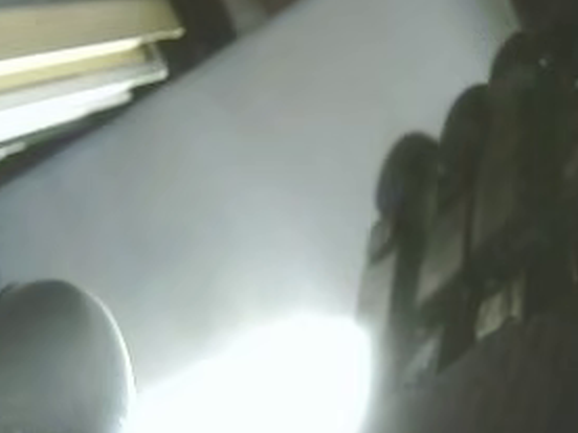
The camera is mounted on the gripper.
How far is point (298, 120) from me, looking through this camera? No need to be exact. Approx. 43 cm.
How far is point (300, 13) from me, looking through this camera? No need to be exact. Approx. 41 cm.
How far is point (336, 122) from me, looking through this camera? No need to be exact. Approx. 42 cm.
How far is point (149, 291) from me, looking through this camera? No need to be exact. Approx. 55 cm.
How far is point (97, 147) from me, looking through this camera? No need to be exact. Approx. 53 cm.
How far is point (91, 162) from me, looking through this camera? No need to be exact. Approx. 54 cm.
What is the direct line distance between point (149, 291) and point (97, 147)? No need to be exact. Approx. 11 cm.
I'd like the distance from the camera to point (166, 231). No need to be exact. Approx. 52 cm.
